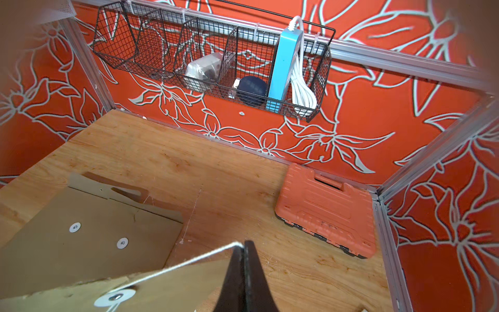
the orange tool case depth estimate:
520 mm
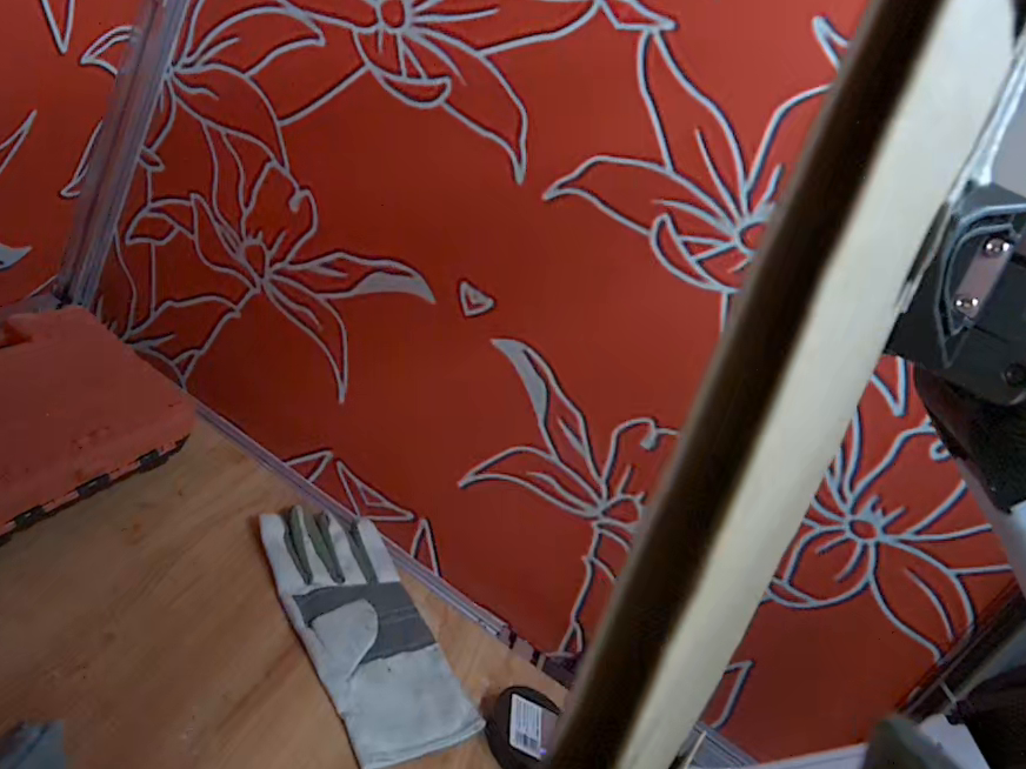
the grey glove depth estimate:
742 mm
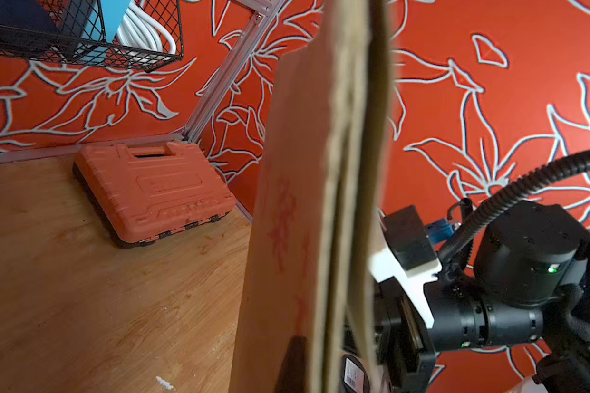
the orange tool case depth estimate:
605 mm
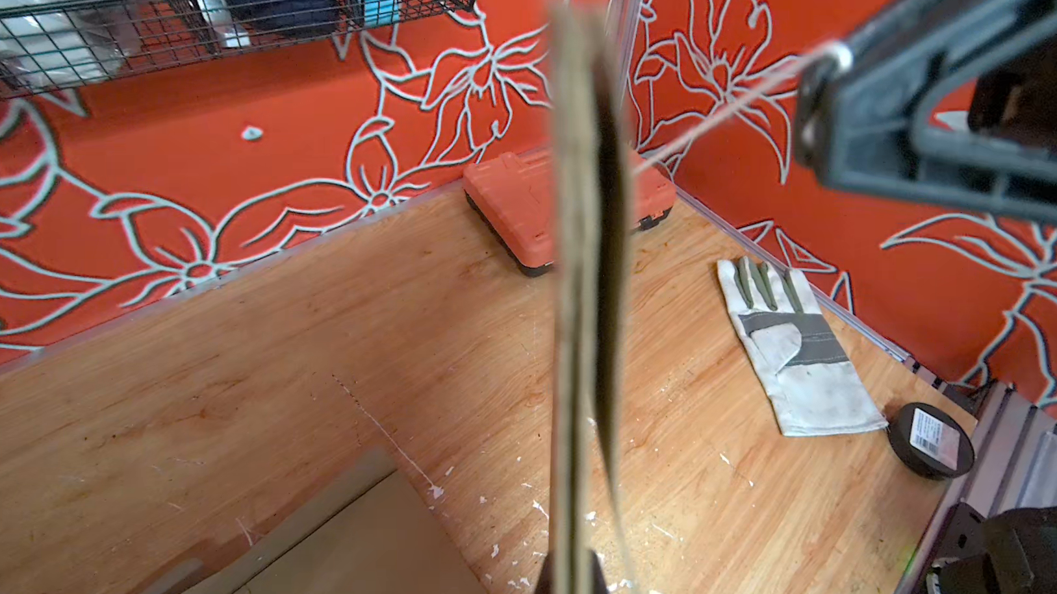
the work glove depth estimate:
548 mm
